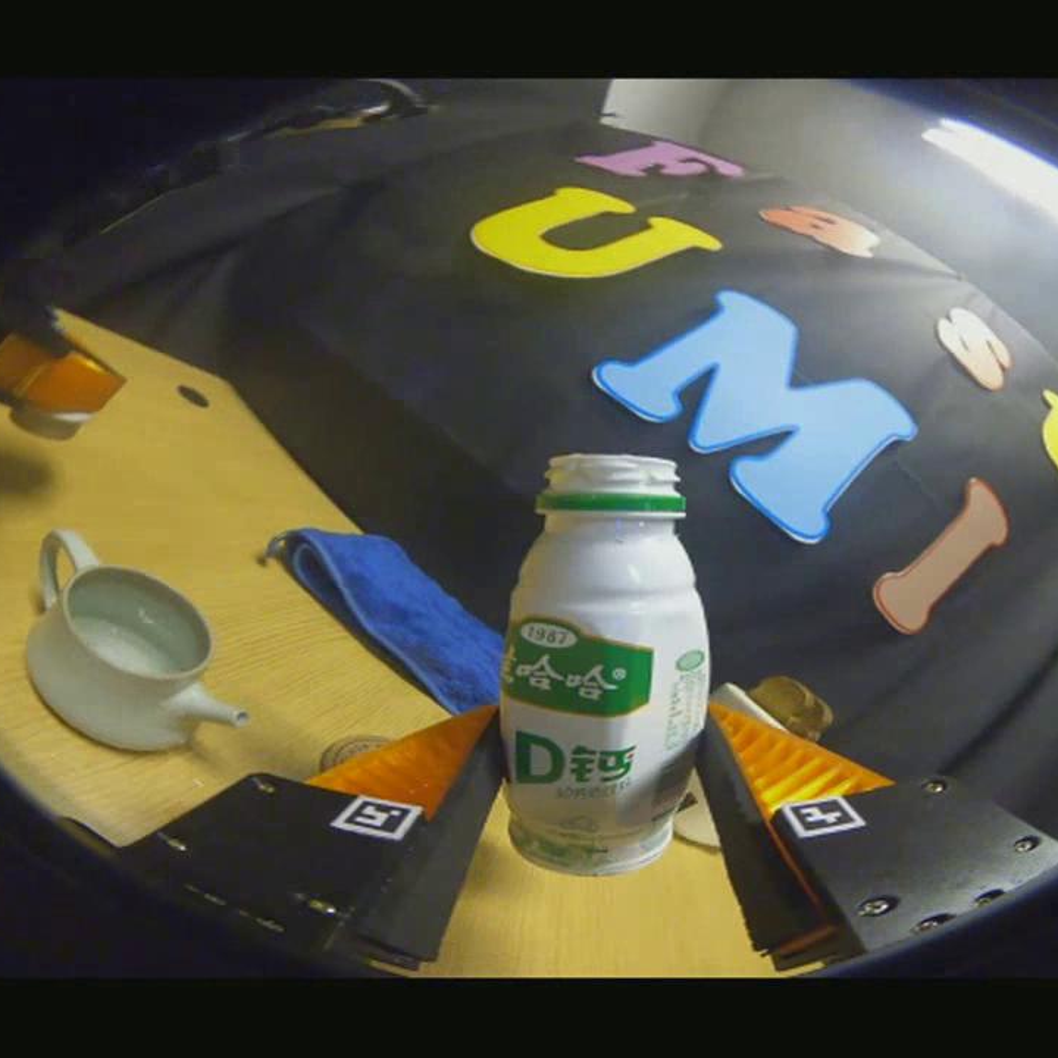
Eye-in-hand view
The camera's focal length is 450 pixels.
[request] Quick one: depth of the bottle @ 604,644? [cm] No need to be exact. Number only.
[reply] 10
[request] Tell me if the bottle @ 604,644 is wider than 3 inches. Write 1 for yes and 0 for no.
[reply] 0
